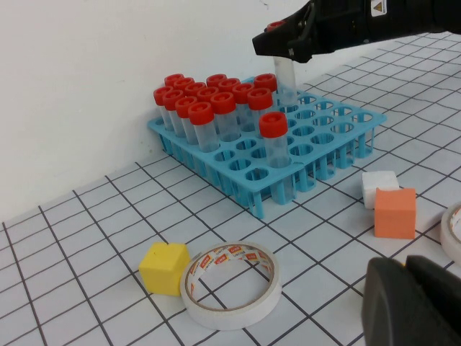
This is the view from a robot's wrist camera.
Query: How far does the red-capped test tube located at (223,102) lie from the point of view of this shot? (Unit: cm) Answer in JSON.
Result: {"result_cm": 51.8}
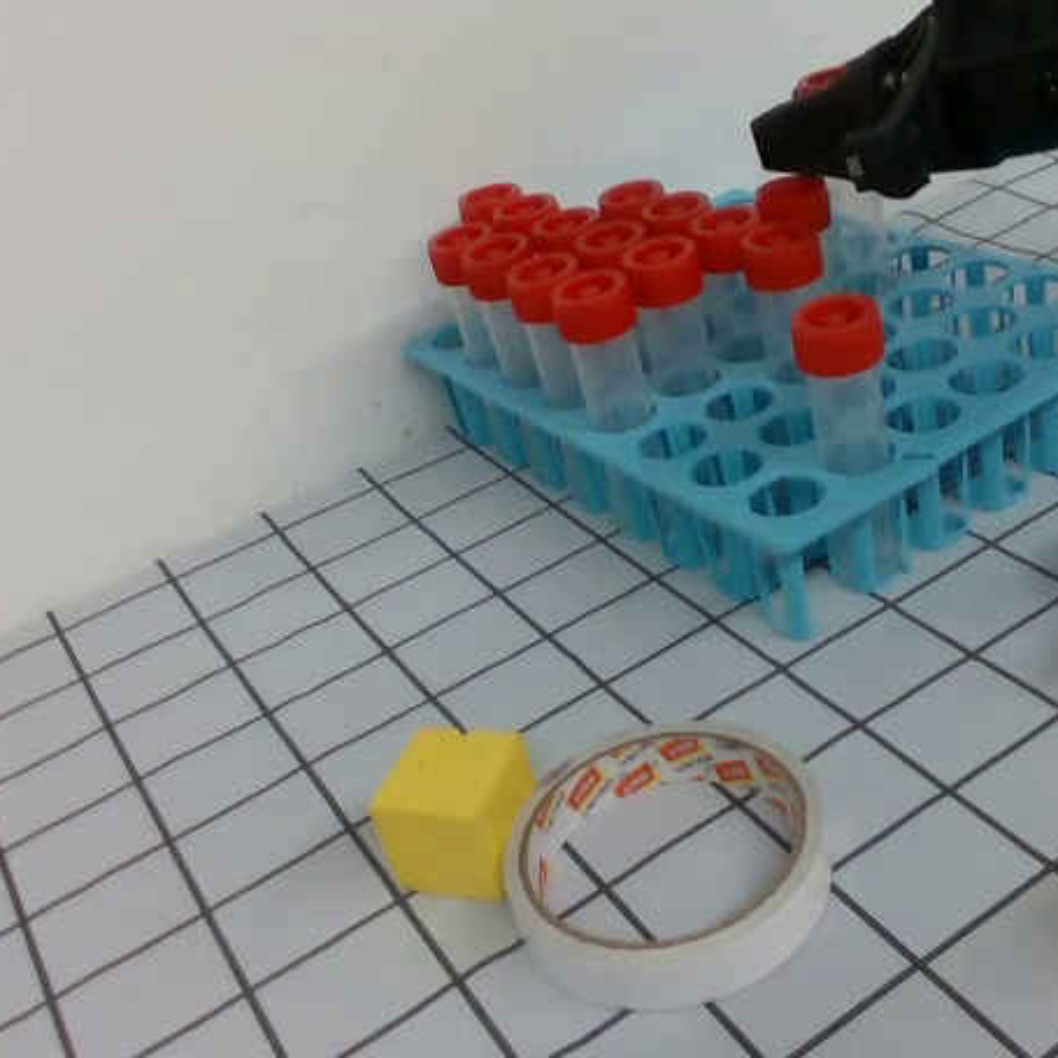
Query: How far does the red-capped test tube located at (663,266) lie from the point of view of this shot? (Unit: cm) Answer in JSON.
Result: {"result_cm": 52.0}
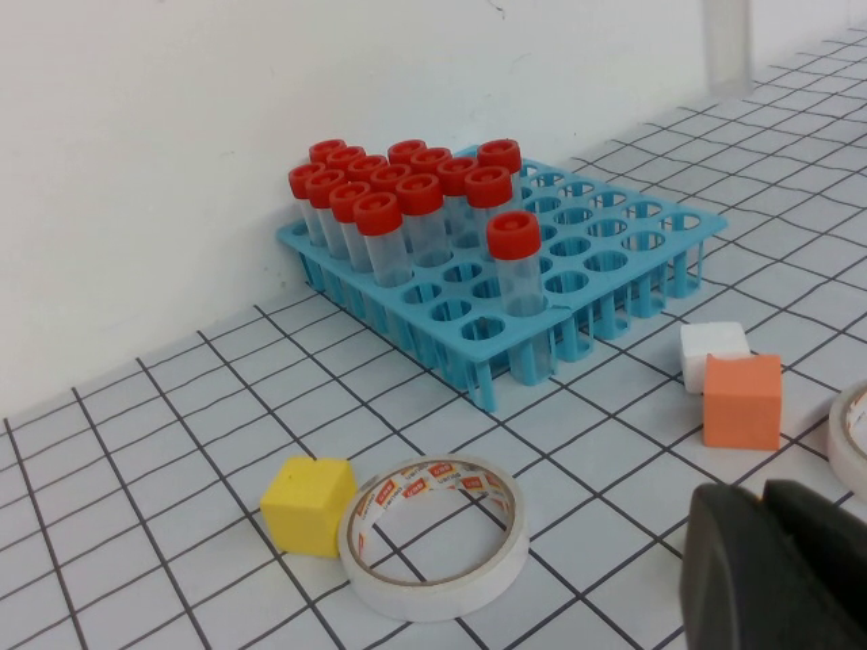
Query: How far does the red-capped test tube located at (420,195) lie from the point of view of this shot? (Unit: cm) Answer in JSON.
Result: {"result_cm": 51.9}
